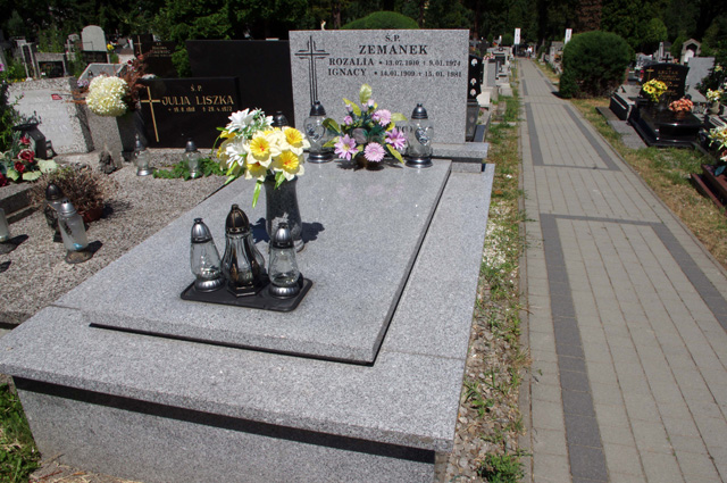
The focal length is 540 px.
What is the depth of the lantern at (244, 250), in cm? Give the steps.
Opposite edges: (232, 204), (261, 289)
True span ≈ 29.6 cm
Span in the image = √((261 − 232)² + (289 − 204)²) = 90 px
Distance = focal length × true span / span in the image = 540 × 29.6 / 90 = 177.6 cm
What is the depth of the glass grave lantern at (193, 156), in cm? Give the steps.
Opposite edges: (188, 139), (197, 178)
True span ≈ 25.7 cm
Span in the image = √((197 − 188)² + (178 − 139)²) = 40 px
Distance = focal length × true span / span in the image = 540 × 25.7 / 40 = 346.9 cm
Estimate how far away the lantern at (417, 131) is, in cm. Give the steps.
Opposite edges: (421, 104), (417, 167)
True span ≈ 35.4 cm
Span in the image = √((421 − 417)² + (167 − 104)²) = 63 px
Distance = focal length × true span / span in the image = 540 × 35.4 / 63 = 303.4 cm
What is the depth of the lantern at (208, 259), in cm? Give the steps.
Opposite edges: (199, 217), (209, 291)
True span ≈ 24.9 cm
Span in the image = √((209 − 199)² + (291 − 217)²) = 75 px
Distance = focal length × true span / span in the image = 540 × 24.9 / 75 = 179.3 cm
